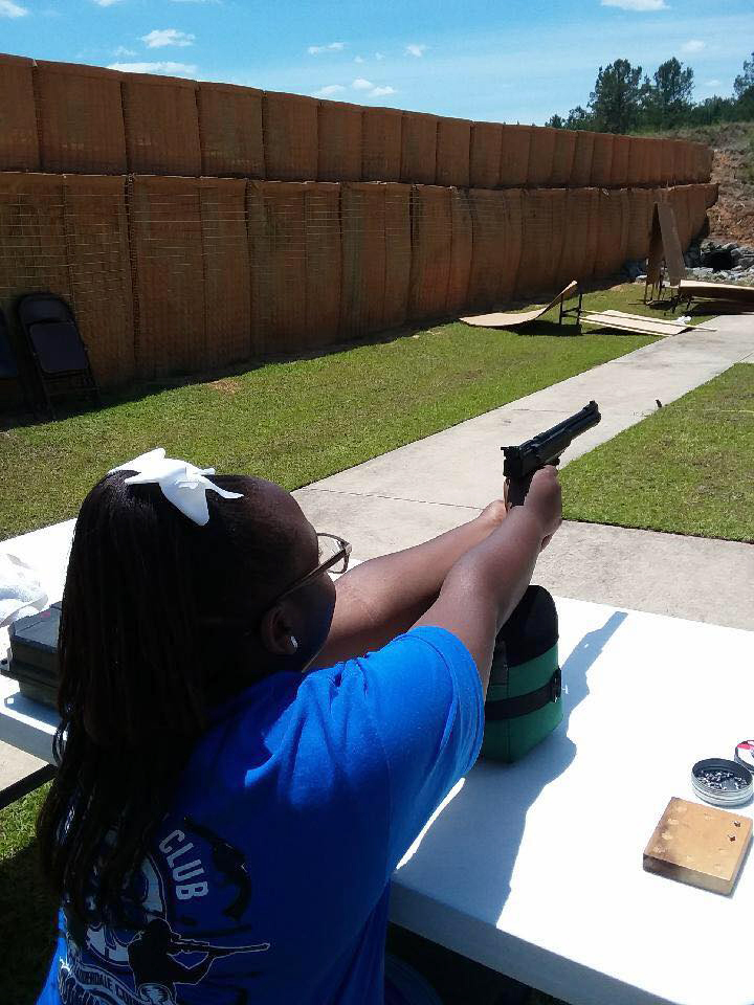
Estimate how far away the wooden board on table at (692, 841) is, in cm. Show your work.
Opposite edges: (653, 831), (744, 862)
Real span ≈ 15.0 cm
Span in pixels = √((744 - 653)² + (862 - 831)²) = 96 px
Focal length ≈ 900 px
Distance = focal length × real span / span in pixels = 900 × 15.0 / 96 = 140.6 cm
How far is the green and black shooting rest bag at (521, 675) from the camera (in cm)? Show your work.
Opposite edges: (532, 584), (519, 760)
Real span ≈ 31.9 cm
Span in pixels = √((532 - 519)² + (760 - 584)²) = 176 px
Distance = focal length × real span / span in pixels = 900 × 31.9 / 176 = 163.1 cm
